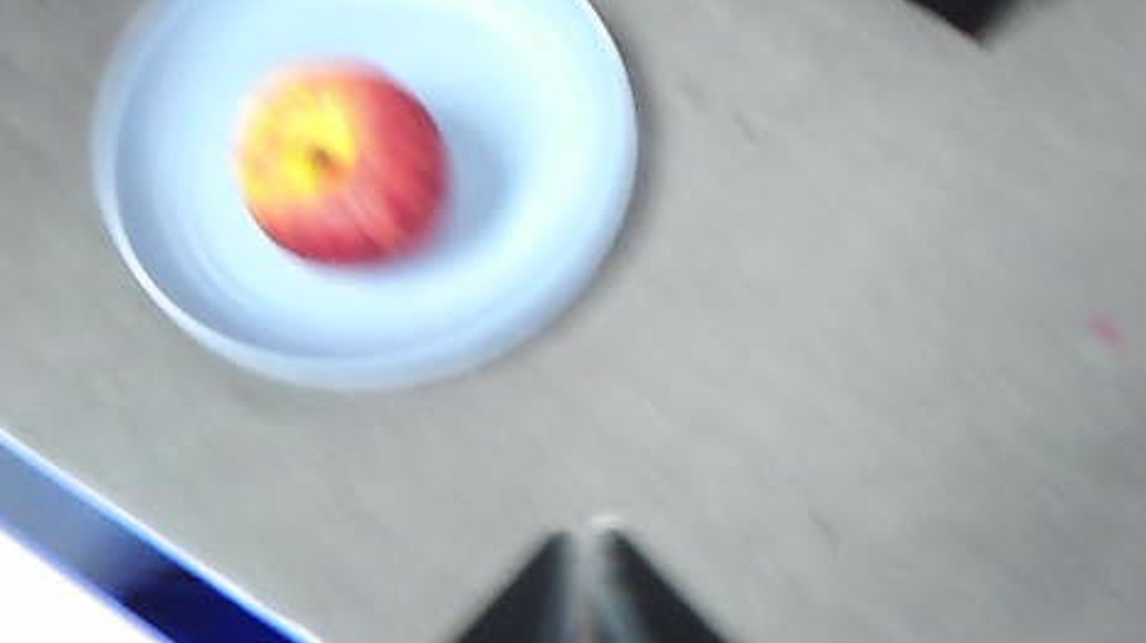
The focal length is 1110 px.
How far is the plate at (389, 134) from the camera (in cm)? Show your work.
Real span ≈ 19.9 cm
Edge pixels: (123, 257), (607, 34)
Apparent span = √((607 - 123)² + (257 - 34)²) = 533 px
Distance = focal length · real span / apparent span = 1110 · 19.9 / 533 = 41.4 cm
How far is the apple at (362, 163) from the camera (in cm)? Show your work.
Real span ≈ 7.0 cm
Edge pixels: (237, 163), (447, 163)
Apparent span = 447 - 237 = 210 px
Distance = focal length · real span / apparent span = 1110 · 7.0 / 210 = 37.0 cm
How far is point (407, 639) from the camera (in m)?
0.39
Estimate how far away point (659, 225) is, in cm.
43.4
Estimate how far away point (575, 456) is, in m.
0.41
